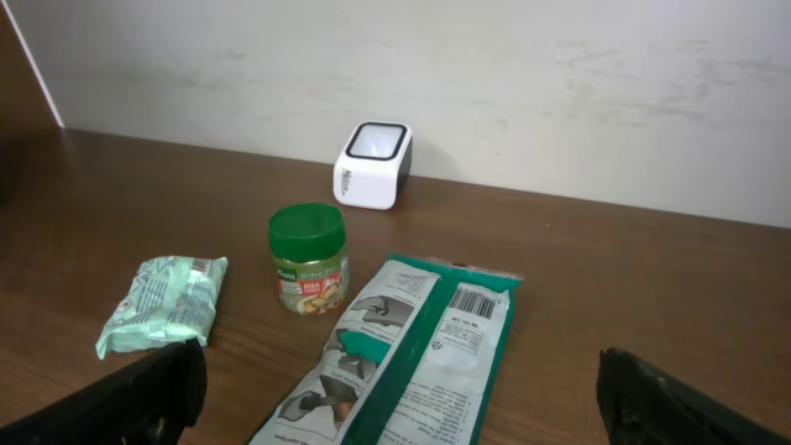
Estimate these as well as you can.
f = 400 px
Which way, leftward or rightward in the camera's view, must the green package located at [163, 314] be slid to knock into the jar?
Rightward.
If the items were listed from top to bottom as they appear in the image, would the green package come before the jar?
No.
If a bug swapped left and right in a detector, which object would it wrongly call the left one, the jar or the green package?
The jar.
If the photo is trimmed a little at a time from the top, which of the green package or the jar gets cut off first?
The jar.
